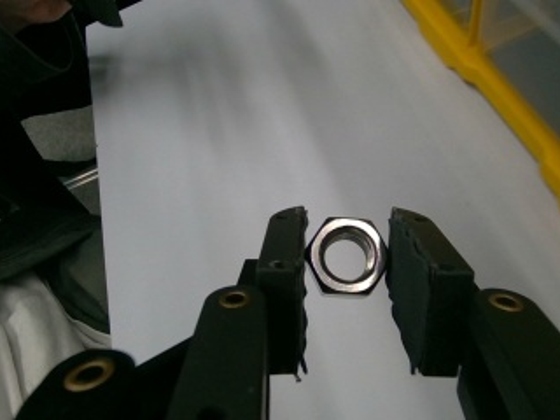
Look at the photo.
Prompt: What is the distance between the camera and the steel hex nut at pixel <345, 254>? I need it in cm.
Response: The depth is 24.6 cm.

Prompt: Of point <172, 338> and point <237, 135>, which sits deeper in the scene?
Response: Point <237, 135>, it's more distant.

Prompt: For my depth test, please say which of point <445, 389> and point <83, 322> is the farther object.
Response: It's point <83, 322>.

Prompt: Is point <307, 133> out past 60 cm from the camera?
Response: no

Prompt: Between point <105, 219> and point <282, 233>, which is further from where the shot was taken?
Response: That's point <105, 219>.

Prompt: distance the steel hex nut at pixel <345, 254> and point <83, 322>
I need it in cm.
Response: About 27.8 cm apart.

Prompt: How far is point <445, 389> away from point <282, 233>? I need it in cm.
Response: Around 16.3 cm, point to point.

